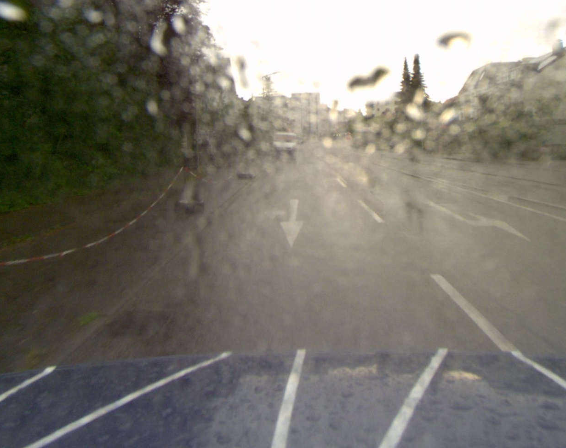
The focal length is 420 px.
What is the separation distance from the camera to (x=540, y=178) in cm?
1520

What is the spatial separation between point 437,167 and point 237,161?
11.2m

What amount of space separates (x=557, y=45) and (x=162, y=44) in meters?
44.0

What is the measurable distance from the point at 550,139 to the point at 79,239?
105 feet

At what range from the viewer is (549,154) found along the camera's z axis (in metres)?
23.5

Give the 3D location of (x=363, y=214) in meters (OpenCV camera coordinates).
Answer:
(1.78, -0.23, 9.17)

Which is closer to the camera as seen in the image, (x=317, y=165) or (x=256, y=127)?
(x=317, y=165)

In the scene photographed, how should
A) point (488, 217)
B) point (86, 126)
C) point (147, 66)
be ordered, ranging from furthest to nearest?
point (147, 66)
point (86, 126)
point (488, 217)

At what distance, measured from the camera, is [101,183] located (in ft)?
45.2

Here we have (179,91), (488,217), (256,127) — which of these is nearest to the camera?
(488,217)

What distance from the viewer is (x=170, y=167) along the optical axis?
65.4 feet

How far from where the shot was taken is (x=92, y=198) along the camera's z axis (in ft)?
39.6

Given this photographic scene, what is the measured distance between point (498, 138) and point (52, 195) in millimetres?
25703

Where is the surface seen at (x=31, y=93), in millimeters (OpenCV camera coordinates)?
(-4535, -2360, 7468)

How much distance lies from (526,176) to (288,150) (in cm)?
1932

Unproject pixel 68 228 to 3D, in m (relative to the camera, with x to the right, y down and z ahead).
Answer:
(-3.96, 0.02, 8.16)

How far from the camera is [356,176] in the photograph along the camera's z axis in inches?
718

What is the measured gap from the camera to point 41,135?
11.1m

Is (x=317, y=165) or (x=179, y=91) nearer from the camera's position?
(x=179, y=91)

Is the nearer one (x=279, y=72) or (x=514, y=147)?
(x=514, y=147)

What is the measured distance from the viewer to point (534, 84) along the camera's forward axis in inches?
1523

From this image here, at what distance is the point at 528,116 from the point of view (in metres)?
31.7

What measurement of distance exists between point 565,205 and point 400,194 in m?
4.04
